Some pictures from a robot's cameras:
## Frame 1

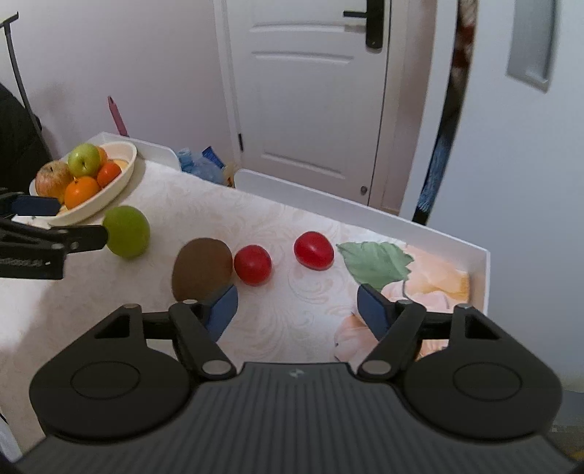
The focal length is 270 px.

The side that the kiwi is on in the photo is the left.
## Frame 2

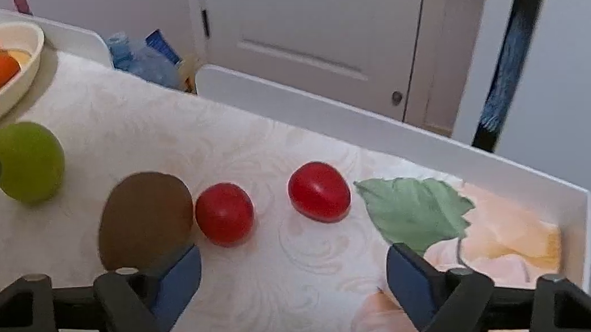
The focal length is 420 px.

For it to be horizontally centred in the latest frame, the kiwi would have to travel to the right.
